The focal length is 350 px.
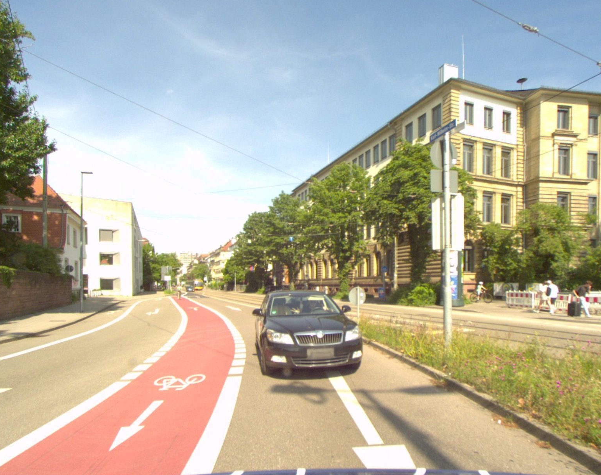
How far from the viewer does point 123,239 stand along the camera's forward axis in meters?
51.6

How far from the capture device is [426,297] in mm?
25483

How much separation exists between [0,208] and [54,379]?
29225mm

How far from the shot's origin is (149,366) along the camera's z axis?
7383mm

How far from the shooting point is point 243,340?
10654mm

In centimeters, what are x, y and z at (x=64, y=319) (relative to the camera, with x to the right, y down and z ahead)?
(-1192, 419, 1757)

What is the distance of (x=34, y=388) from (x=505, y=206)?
1672 inches

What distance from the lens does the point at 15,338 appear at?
1177 centimetres

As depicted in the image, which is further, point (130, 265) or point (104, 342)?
point (130, 265)

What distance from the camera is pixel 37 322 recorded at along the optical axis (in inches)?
634

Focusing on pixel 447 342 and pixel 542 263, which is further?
pixel 542 263

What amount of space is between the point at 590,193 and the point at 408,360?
3952 cm

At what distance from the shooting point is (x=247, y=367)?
6.98m

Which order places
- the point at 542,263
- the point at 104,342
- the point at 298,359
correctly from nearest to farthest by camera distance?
the point at 298,359, the point at 104,342, the point at 542,263

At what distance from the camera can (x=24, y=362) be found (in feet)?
26.9

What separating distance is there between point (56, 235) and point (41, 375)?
88.0ft

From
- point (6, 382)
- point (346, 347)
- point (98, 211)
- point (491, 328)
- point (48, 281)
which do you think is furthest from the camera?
point (98, 211)

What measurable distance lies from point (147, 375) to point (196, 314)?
13827 mm

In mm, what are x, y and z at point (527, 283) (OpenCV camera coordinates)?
(18032, 3731, 27738)

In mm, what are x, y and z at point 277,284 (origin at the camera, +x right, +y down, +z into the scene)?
(-4508, 9303, 69082)

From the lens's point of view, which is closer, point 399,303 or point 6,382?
point 6,382

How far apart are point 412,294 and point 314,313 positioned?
21.6 metres

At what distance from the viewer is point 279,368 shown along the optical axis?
5187 millimetres
